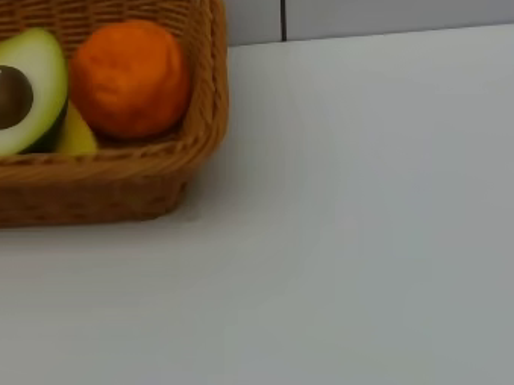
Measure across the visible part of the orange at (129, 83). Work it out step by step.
Physical size ≈ 7.2 cm
Edge pixels: (118, 23), (140, 137)
Apparent size = √((140 - 118)² + (137 - 23)²) = 116 px
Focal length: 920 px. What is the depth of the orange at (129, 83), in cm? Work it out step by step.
Depth = focal length × physical size / apparent size = 920 × 7.2 / 116 = 57.1 cm
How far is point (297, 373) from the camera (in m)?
0.477
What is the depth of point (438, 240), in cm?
54.0
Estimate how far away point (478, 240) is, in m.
0.539
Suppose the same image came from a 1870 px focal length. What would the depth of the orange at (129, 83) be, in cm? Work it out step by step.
Depth = focal length × physical size / apparent size = 1870 × 7.2 / 116 = 116.1 cm
